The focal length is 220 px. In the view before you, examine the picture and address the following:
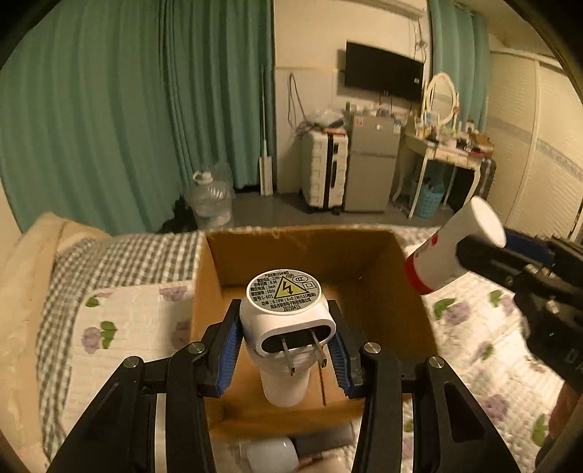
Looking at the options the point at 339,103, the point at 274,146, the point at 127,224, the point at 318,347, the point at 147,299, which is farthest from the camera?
the point at 274,146

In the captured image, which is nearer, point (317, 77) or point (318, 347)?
point (318, 347)

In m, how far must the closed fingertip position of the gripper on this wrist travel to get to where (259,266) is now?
0.14

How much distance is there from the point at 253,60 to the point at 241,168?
998 mm

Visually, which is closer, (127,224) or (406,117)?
(127,224)

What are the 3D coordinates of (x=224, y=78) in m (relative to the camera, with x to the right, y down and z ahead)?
(-0.486, -1.415, 1.429)

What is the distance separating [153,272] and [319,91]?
1.81 meters

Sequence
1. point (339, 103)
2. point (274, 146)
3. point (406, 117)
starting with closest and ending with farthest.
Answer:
point (406, 117)
point (339, 103)
point (274, 146)

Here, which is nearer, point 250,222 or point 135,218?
point 135,218

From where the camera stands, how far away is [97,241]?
41.4 cm

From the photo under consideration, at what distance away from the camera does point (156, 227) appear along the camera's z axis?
1318mm

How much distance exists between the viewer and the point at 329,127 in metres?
1.50

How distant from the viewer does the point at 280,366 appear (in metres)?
0.10

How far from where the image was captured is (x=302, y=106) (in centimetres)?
157.5

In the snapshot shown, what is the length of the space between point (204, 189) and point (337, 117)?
3.731ft

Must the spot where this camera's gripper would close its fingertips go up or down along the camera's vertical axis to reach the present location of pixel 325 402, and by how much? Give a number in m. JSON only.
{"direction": "down", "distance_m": 0.128}

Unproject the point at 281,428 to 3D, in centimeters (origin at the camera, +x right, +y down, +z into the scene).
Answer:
(-0.1, 13.5, 12.9)

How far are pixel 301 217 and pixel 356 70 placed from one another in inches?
51.60

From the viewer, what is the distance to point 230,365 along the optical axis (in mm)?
80

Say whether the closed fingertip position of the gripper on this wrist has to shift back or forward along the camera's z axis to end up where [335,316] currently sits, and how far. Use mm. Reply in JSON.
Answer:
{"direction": "back", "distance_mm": 33}

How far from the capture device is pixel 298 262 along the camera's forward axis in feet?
0.86

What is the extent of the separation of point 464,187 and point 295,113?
5.738 feet

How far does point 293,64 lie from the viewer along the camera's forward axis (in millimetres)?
1349

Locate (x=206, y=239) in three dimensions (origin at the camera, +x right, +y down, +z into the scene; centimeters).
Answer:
(-8.0, -0.9, 22.5)

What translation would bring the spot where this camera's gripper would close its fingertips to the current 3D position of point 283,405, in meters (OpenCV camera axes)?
(0.001, 0.094, 0.021)

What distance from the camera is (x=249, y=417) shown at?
0.564ft

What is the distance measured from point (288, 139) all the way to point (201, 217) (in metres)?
1.00
